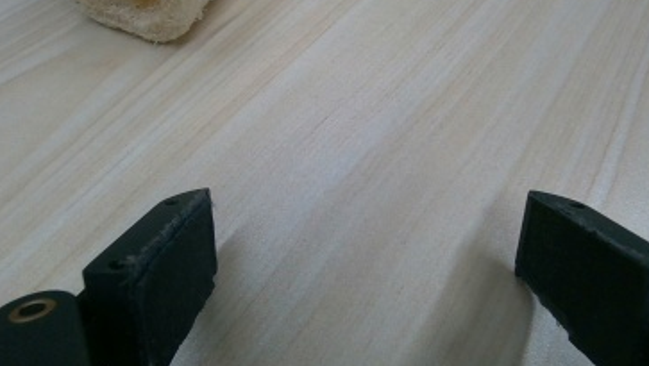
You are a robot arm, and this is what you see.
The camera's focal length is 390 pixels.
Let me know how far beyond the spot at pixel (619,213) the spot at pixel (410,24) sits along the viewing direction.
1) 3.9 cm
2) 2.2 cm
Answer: 1
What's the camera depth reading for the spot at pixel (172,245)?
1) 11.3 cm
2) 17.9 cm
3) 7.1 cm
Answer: 3
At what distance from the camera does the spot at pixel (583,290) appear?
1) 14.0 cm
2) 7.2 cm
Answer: 2
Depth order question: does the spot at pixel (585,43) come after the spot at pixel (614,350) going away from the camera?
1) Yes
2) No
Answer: 1
